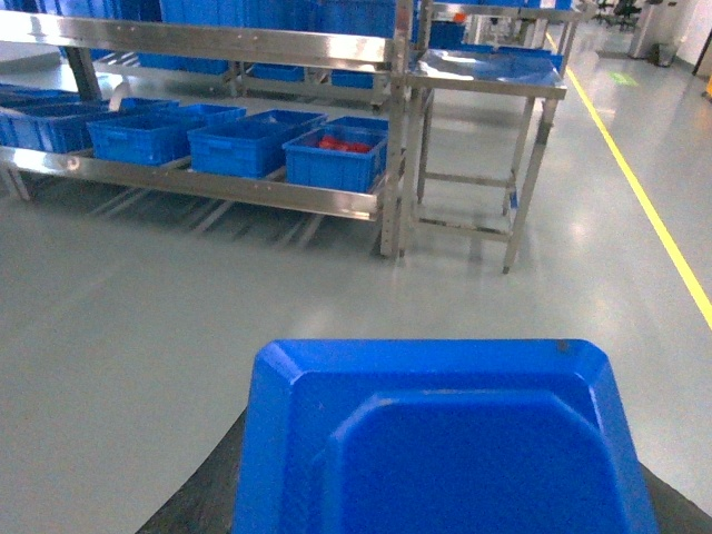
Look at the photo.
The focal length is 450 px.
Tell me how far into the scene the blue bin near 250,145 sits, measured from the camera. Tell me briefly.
Around 1.79 meters.
